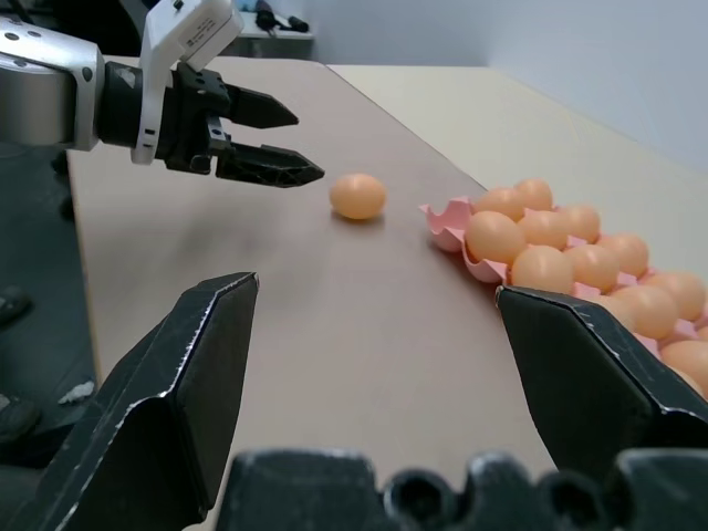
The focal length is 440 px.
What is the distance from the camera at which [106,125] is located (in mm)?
256

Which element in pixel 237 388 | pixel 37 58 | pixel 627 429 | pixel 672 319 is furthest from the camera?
pixel 672 319

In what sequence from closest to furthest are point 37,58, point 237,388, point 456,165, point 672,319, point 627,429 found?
point 627,429, point 237,388, point 37,58, point 672,319, point 456,165

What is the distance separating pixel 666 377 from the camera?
0.062 metres

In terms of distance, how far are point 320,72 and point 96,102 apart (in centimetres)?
51.4

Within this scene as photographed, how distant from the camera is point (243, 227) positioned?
35.5cm

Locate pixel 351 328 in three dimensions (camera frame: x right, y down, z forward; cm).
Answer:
(0.2, 4.4, 29.2)

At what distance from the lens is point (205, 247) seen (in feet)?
1.082

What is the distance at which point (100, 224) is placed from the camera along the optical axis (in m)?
0.327

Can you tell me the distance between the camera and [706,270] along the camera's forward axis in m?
0.410

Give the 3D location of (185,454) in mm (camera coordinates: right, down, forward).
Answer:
(-23, 27, 61)

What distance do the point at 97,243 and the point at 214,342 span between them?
0.290m

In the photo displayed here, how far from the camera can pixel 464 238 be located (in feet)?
1.124

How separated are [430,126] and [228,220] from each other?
13.44 inches

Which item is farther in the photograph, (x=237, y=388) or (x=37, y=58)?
(x=37, y=58)

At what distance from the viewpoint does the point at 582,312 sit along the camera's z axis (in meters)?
0.074

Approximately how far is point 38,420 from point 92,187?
2.625 feet

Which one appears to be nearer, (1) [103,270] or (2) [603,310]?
(2) [603,310]

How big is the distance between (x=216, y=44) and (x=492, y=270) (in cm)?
23.8

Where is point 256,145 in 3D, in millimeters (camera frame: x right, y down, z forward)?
(-98, -125, 465)

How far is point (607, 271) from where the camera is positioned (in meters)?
0.307

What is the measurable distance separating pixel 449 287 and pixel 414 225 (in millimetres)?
80
